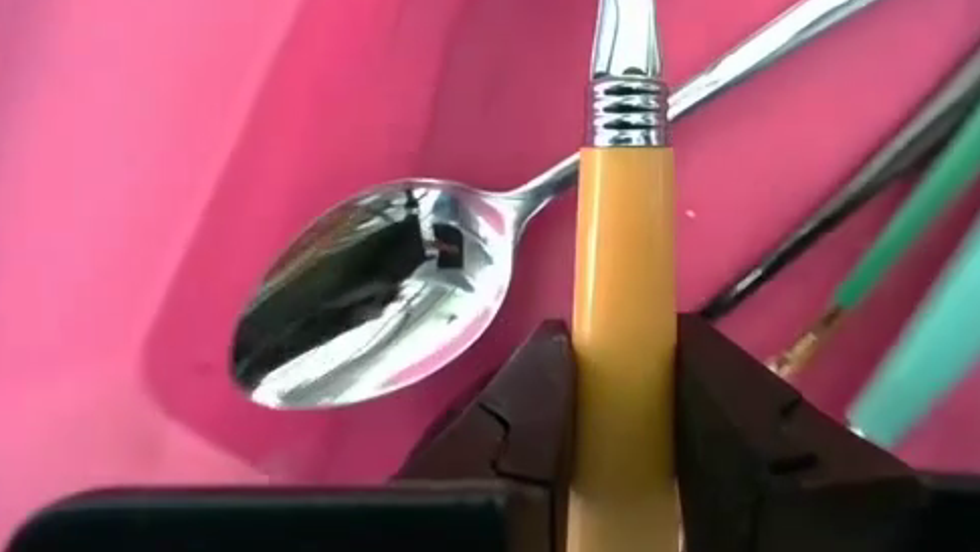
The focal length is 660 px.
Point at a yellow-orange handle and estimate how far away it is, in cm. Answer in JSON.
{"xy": [621, 538], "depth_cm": 8.7}
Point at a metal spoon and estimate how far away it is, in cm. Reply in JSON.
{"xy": [384, 288], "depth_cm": 12.9}
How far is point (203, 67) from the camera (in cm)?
14.6
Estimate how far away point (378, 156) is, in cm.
14.7
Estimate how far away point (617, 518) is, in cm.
8.7
